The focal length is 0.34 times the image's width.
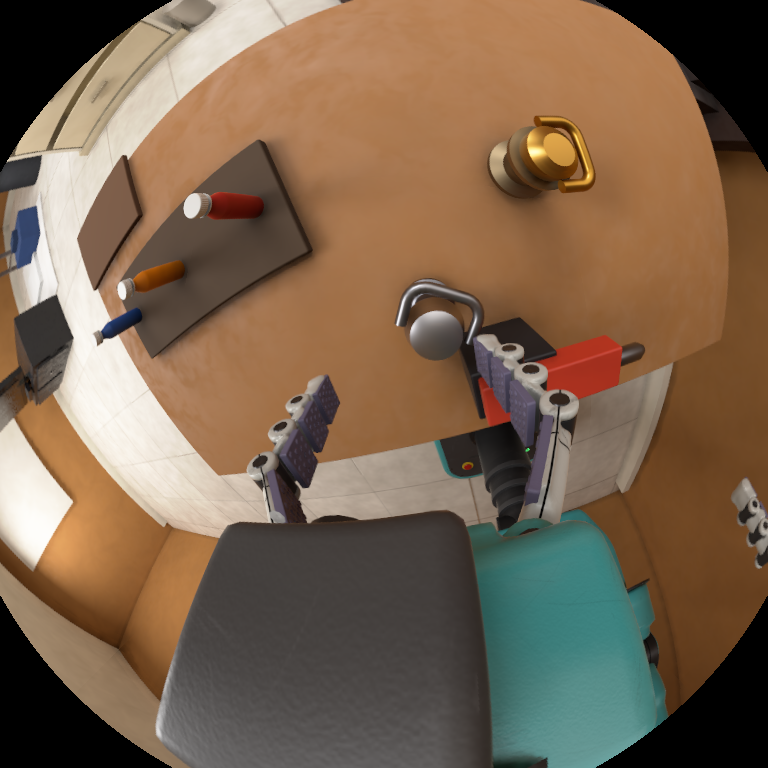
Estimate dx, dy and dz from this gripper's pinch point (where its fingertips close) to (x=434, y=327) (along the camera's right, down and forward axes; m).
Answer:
(0.020, -0.033, 0.008)

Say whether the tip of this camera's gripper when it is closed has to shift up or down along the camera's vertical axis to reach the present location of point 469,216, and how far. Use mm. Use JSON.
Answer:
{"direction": "up", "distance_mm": 142}

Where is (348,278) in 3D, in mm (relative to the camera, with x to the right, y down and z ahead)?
(-33, -97, 229)

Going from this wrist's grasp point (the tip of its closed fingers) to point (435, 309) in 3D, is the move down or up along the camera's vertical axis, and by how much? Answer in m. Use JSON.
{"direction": "up", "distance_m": 0.044}

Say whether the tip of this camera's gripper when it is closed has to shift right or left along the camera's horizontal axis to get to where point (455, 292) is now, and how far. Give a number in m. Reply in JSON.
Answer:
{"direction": "right", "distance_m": 0.032}

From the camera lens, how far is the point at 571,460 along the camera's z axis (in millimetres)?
1318

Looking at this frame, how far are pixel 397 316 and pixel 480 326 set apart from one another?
54 millimetres

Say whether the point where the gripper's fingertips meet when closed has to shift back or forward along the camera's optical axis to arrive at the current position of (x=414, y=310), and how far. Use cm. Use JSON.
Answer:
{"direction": "forward", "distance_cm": 1.9}

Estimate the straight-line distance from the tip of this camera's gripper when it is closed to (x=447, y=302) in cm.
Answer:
6.2

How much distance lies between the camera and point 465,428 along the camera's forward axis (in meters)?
0.310

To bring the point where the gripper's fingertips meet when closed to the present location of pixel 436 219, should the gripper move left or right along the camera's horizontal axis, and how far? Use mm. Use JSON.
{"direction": "right", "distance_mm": 34}

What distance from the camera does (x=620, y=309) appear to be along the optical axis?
205 millimetres

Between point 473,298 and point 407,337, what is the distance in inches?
2.08

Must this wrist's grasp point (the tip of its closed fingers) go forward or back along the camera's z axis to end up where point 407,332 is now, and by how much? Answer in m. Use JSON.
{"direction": "forward", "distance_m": 0.027}

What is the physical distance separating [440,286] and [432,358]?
47 mm

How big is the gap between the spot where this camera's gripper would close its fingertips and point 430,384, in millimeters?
138

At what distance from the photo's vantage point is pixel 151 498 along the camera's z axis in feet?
8.415

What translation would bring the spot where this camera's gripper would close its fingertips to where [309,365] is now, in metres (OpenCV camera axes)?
(-0.093, -0.018, 0.133)

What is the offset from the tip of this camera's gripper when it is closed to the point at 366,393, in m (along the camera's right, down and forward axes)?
(-0.031, 0.013, 0.146)

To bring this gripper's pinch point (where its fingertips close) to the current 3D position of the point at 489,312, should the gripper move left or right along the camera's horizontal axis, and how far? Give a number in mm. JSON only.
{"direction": "right", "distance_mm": 90}
